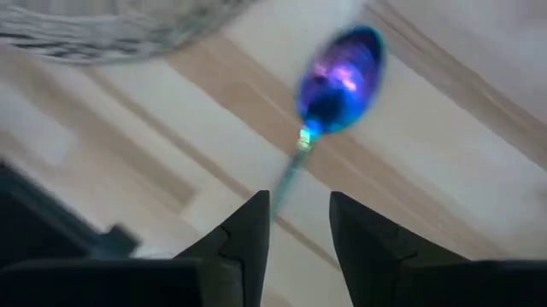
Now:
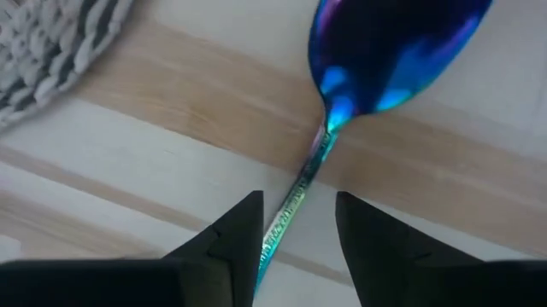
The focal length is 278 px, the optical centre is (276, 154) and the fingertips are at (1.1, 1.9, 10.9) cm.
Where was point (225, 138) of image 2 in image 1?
[245, 117]
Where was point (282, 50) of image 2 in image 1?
[284, 69]
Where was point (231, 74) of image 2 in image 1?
[256, 77]
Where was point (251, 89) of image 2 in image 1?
[265, 89]
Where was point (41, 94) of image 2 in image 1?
[147, 50]
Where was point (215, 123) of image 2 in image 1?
[241, 104]
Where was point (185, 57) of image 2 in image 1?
[233, 58]
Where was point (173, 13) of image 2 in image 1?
[235, 32]
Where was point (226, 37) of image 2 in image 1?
[259, 55]
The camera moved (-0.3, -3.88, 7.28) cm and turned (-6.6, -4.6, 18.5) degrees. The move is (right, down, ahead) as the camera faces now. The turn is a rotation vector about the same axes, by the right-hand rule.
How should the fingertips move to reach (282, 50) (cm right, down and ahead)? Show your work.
Same point in image 1: (284, 69)
Lens distortion: small
Corrected for the turn = (284, 69) rotated by (6.6, 4.6, -18.5) degrees = (273, 31)
Parallax in y = 31 − 50 = -19 px
Pixels from centre = 31 − 154 = -123 px
Depth = (focal length × move down − pixels from centre × move ahead) ÷ parallax = (278 × (-3.88) − (-123) × 7.28) ÷ (-19) = (-1078.64 − (-895.44)) ÷ (-19) = -183.2 ÷ (-19) = 9.6 cm
Right of the camera = (x − centre x) × depth ÷ focal length = (282 − 276) × 9.6 ÷ 278 = 0.2 cm
Down from the camera = (y − centre y) × depth ÷ focal length = (50 − 154) × 9.6 ÷ 278 = -3.6 cm
From the fingertips = (right, down, depth) − fingertips = (0.2, -3.6, 9.6) − (1.1, 1.9, 10.9) = (-0.9, -5.5, -1.3) cm
Would the fingertips close on that exact spot? no
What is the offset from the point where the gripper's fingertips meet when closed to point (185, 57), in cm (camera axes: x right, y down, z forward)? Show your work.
Same point in image 1: (233, 58)
Lens distortion: small
Corrected for the turn = (233, 58) rotated by (6.6, 4.6, -18.5) degrees = (220, 39)
Parallax in x = 220 − 185 = 35 px
Pixels from centre = 220 − 276 = -56 px
Depth = (focal length × move right − pixels from centre × move ahead) ÷ parallax = (278 × (-0.3) − (-56) × 7.28) ÷ 35 = (-83.4 − (-407.68)) ÷ 35 = 324.28 ÷ 35 = 9.3 cm
Right of the camera = (x − centre x) × depth ÷ focal length = (185 − 276) × 9.3 ÷ 278 = -3.0 cm
Down from the camera = (y − centre y) × depth ÷ focal length = (57 − 154) × 9.3 ÷ 278 = -3.2 cm
From the fingertips = (right, down, depth) − fingertips = (-3.0, -3.2, 9.3) − (1.1, 1.9, 10.9) = (-4.1, -5.1, -1.6) cm
Would the fingertips close on that exact spot? no
